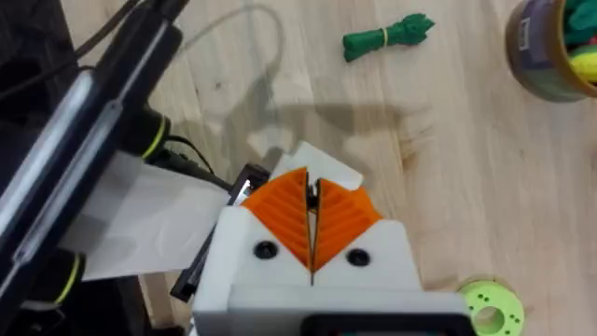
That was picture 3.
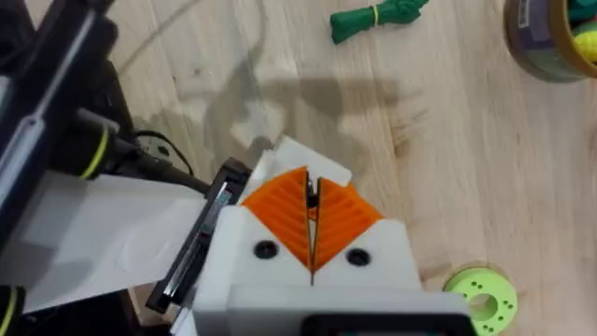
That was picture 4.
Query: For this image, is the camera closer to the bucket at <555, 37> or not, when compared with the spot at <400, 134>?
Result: yes
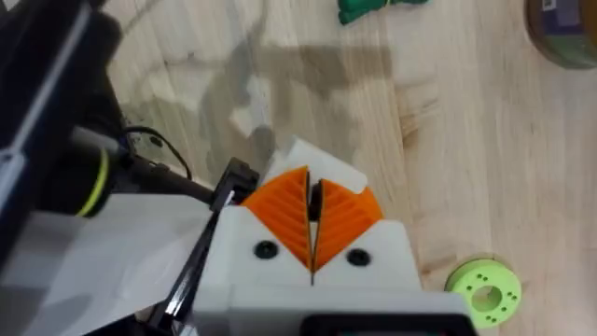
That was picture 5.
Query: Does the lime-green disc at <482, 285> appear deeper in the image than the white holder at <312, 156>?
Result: yes
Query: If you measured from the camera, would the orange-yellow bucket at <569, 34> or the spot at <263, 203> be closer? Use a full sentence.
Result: Of the spot at <263, 203> and the orange-yellow bucket at <569, 34>, the one nearer the lens is the spot at <263, 203>.
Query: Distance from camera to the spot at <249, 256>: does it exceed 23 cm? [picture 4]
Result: no
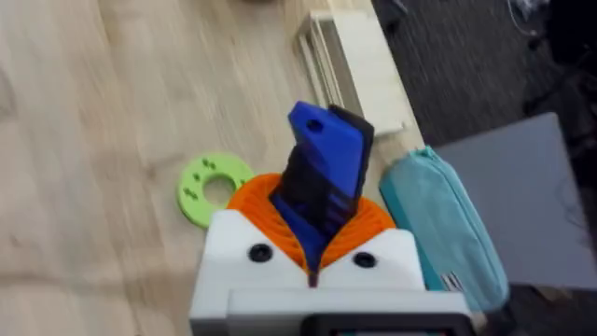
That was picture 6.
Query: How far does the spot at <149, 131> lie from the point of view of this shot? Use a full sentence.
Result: The distance between the lens and the spot at <149, 131> is 38.7 cm.
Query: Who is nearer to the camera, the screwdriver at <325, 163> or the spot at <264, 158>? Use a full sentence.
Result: The nearer to the camera, of the screwdriver at <325, 163> and the spot at <264, 158>, is the screwdriver at <325, 163>.
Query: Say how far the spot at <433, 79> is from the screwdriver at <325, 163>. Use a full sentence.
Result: The vector from the spot at <433, 79> to the screwdriver at <325, 163> has a length of 195.9 cm.
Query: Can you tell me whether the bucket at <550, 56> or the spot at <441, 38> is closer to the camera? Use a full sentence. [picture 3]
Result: Comparing the bucket at <550, 56> and the spot at <441, 38>, the smaller distance from the camera belongs to the bucket at <550, 56>.
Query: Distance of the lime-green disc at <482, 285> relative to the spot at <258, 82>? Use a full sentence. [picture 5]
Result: Measured in 3D, the distance from the spot at <258, 82> to the lime-green disc at <482, 285> is 35.3 cm.
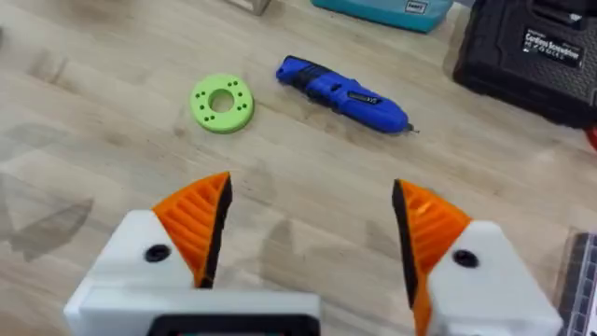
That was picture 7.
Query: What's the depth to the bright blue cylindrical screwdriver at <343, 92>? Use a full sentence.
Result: The camera is separated from the bright blue cylindrical screwdriver at <343, 92> by 49.0 cm.
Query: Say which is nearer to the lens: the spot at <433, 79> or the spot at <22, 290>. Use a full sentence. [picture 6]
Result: Looking at the spot at <433, 79> and the spot at <22, 290>, the camera sits closer to the spot at <22, 290>.
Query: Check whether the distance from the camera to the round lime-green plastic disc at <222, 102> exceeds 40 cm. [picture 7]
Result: yes
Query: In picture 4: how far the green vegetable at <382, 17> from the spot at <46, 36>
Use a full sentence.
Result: The distance from the green vegetable at <382, 17> to the spot at <46, 36> is 32.3 cm.
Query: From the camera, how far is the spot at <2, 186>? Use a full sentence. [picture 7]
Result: The camera is separated from the spot at <2, 186> by 46.5 cm.
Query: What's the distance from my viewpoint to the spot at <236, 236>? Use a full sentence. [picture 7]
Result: The range from the camera to the spot at <236, 236> is 47.3 cm.
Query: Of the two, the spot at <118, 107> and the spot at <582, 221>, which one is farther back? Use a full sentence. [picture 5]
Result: Between the spot at <118, 107> and the spot at <582, 221>, the object deeper in the scene is the spot at <582, 221>.
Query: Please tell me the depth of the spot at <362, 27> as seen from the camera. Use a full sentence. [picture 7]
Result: The z-distance from the camera to the spot at <362, 27> is 56.5 cm.
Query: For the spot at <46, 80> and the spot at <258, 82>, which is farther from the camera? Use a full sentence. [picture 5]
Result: From the camera's viewpoint, the farther of the spot at <46, 80> and the spot at <258, 82> is the spot at <258, 82>.
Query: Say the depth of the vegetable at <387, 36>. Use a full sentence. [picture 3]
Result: The distance from the camera to the vegetable at <387, 36> comes out to 37.9 cm.
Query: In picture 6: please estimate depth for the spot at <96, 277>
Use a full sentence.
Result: The depth at the spot at <96, 277> is 33.5 cm.
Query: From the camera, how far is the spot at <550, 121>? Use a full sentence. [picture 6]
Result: The spot at <550, 121> lies at roughly 116.6 cm from the camera.
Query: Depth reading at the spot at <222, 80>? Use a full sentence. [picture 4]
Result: From the look of it, the spot at <222, 80> is 38.4 cm from the camera.
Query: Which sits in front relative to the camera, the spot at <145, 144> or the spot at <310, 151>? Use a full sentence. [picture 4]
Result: Of the spot at <145, 144> and the spot at <310, 151>, the shallower in depth is the spot at <310, 151>.
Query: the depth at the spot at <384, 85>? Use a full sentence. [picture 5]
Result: Measured from the camera, the spot at <384, 85> is 36.3 cm away.
